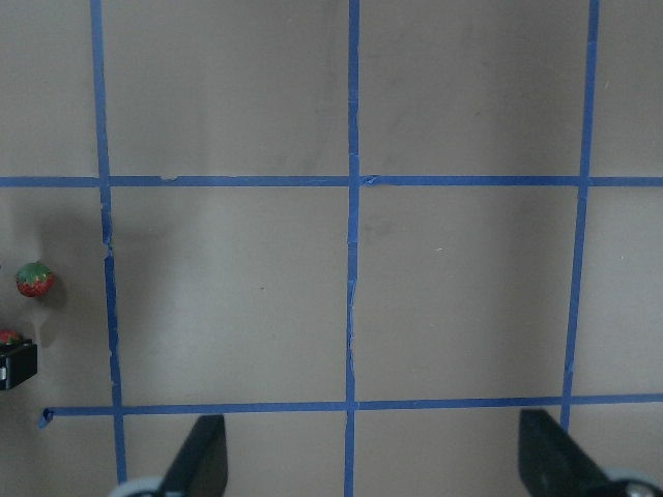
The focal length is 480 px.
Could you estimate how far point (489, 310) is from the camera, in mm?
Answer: About 511 mm.
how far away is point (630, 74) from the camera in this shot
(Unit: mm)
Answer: Its depth is about 481 mm.
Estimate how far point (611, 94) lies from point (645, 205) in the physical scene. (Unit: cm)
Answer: roughly 12.1 cm
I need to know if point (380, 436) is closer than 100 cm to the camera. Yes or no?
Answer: yes
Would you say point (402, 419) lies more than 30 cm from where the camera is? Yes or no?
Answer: yes
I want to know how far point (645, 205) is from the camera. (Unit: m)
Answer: Maybe 0.503 m.
